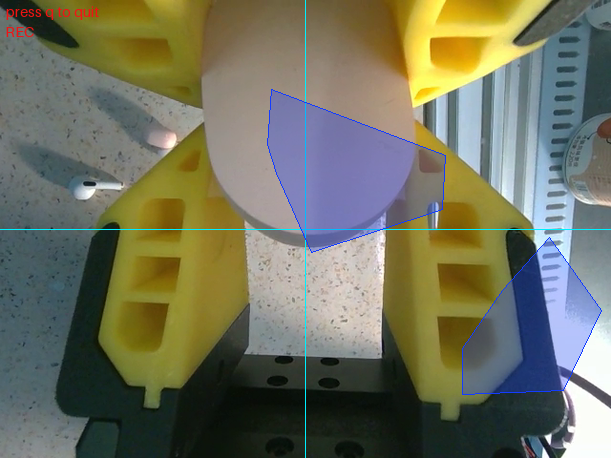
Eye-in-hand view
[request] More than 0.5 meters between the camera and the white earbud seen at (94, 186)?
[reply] nope
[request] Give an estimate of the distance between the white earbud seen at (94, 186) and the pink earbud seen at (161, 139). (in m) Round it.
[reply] 0.05
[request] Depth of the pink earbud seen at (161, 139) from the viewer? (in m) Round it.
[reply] 0.25
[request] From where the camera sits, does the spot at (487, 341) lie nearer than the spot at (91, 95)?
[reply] yep
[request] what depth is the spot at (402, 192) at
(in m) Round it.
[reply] 0.08
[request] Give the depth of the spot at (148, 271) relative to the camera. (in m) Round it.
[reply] 0.08
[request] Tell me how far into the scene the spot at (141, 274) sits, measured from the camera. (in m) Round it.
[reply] 0.08
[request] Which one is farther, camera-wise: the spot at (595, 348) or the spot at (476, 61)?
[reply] spot at (595, 348)
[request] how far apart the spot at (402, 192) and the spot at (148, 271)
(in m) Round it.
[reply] 0.06
